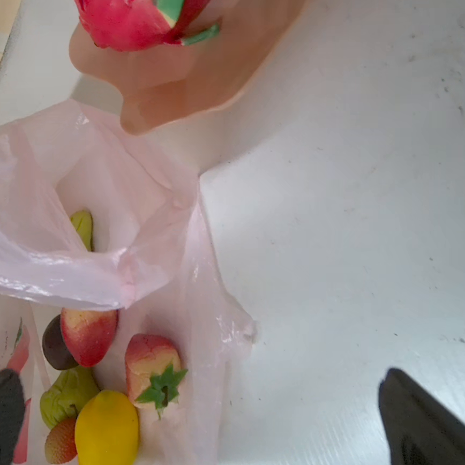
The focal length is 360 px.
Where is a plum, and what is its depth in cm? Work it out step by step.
Pixel: (57, 344)
Edges: (48, 324), (64, 369)
Size in pixels = sqrt((64 - 48)^2 + (369 - 324)^2) = 48 px
Actual size: about 5.1 cm
Distance from the camera = focal length * actual size / size in pixels = 360 * 5.1 / 48 = 38.2 cm
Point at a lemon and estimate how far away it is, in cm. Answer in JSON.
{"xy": [106, 439], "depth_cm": 36.4}
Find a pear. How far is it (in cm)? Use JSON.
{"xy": [67, 396], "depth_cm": 40.7}
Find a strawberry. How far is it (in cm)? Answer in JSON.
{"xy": [153, 366], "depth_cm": 30.3}
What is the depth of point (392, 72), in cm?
18.8
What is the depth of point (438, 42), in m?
0.17
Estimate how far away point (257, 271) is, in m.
0.26
